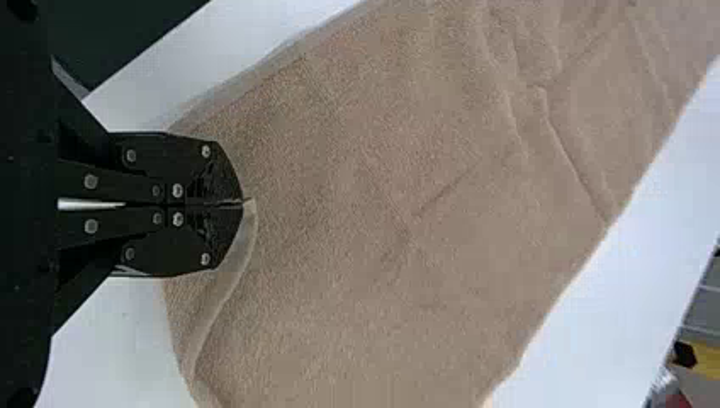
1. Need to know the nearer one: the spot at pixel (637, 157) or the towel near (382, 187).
The towel near (382, 187) is nearer.
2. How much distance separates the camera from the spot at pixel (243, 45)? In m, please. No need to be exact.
0.24 m, roughly.
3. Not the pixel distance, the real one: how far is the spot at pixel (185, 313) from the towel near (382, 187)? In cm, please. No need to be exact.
It comes to 16 cm.
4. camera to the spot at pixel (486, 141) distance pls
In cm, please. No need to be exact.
Approximately 32 cm.
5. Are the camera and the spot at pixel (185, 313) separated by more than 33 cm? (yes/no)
No
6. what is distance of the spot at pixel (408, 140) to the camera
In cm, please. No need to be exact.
Approximately 29 cm.
